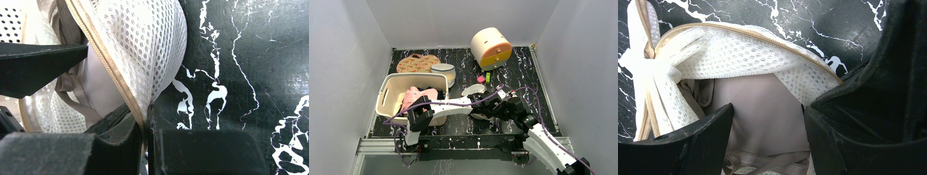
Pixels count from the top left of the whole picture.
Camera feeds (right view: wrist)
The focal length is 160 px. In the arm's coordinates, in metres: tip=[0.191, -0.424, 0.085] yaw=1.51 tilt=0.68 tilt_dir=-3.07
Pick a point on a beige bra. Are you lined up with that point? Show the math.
Beige bra: at (760, 105)
Going straight down, the gripper lands at: (767, 108)
Gap right in the image: about -0.006 m
Gap up in the image: about 0.004 m
Image right, in the arm's axes = (cos(yaw), sin(yaw)) = (cos(1.51), sin(1.51)) = (0.061, 0.998)
Image up, in the arm's axes = (-sin(yaw), cos(yaw)) = (-0.998, 0.061)
Move = gap right * image right + gap up * image up = -0.006 * (0.061, 0.998) + 0.004 * (-0.998, 0.061) = (-0.004, -0.006) m
New position = tip + move = (0.191, -0.424) + (-0.004, -0.006) = (0.187, -0.430) m
Length of the move = sqrt((-0.004)^2 + (-0.006)^2) = 0.007 m
Lined up (within 0.02 m)? 0.007 < 0.02, so yes
